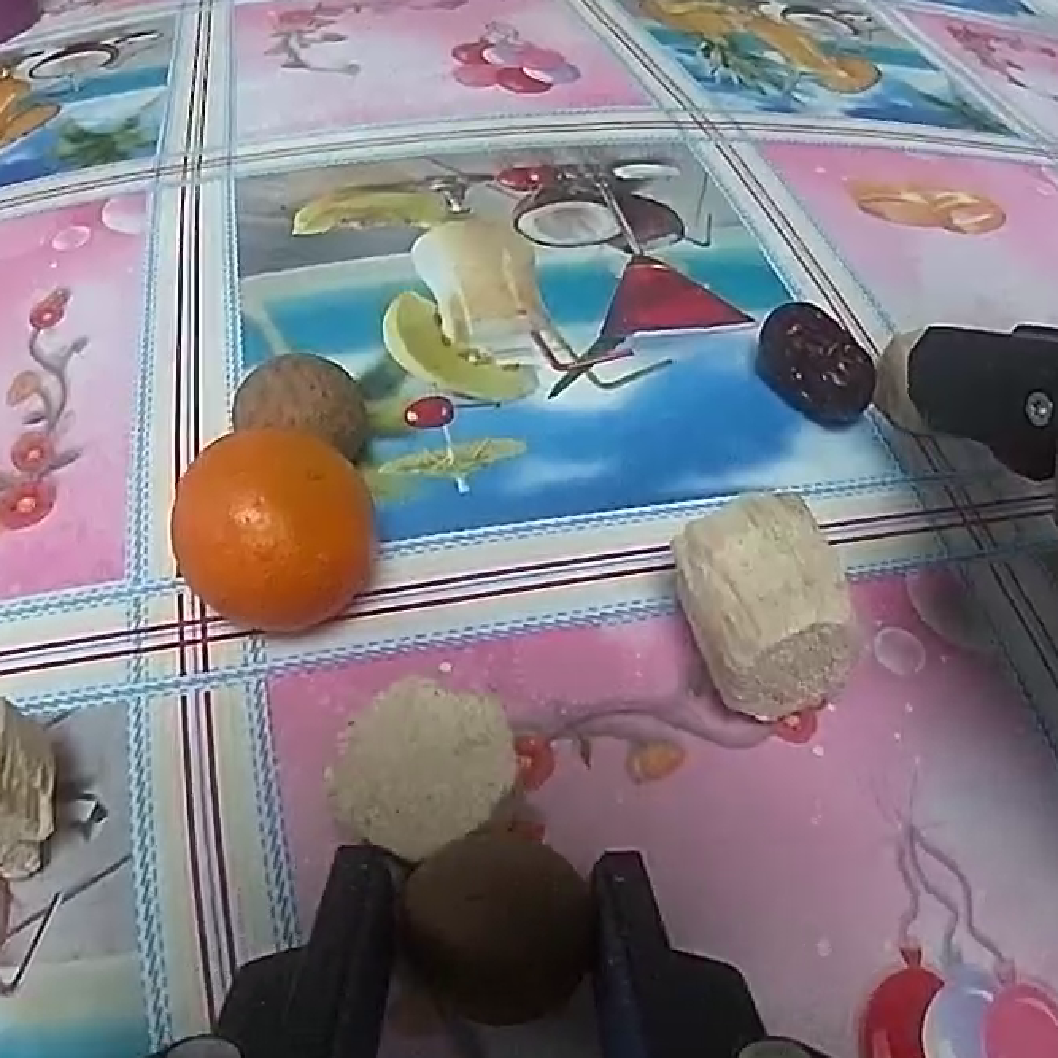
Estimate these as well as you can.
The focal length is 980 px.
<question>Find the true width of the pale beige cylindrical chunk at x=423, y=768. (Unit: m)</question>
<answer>0.024 m</answer>
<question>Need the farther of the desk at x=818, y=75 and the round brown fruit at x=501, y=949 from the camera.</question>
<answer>the desk</answer>
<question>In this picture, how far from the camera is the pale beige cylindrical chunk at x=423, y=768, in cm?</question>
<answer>12.7 cm</answer>
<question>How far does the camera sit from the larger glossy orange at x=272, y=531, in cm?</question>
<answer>13.8 cm</answer>
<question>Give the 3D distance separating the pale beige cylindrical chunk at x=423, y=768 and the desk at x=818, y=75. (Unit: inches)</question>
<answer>11.9 in</answer>
